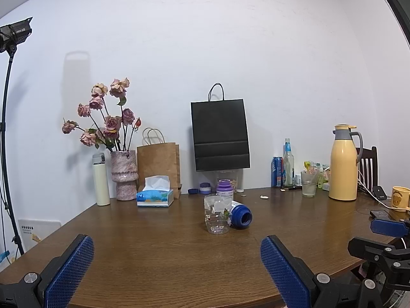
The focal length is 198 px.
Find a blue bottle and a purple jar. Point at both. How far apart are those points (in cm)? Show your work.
Blue bottle: pixel (239, 216), depth: about 48.8 cm
Purple jar: pixel (224, 190), depth: about 69.5 cm
Gap in the image plane: about 5.6 cm
Depth gap = 69.5 - 48.8 = 20.7 cm
Straight-line distance = sqrt(gap in the image plane^2 + depth gap^2) = sqrt(5.6^2 + 20.7^2) = 21.4 cm
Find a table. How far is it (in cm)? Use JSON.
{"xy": [165, 263], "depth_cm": 36.6}
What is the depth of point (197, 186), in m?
1.02
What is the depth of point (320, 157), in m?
0.99
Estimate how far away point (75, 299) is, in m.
0.24
